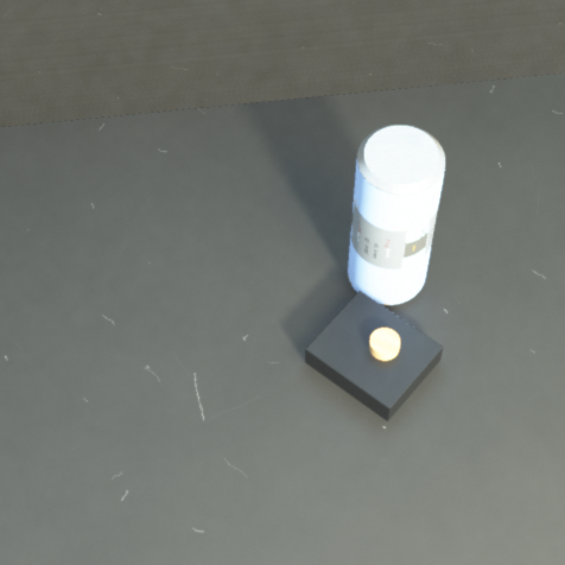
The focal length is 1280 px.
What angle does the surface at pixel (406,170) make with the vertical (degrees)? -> Approx. 90°
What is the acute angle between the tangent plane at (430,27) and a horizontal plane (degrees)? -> Approx. 90°
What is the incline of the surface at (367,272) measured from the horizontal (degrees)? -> Approx. 90°
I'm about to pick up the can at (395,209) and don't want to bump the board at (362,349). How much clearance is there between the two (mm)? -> Approx. 4 mm
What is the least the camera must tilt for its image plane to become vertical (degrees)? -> Approx. 58°
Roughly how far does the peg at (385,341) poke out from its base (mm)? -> Approx. 8 mm
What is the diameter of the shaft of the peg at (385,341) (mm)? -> Approx. 19 mm
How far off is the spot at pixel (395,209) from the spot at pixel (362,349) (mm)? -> Approx. 106 mm
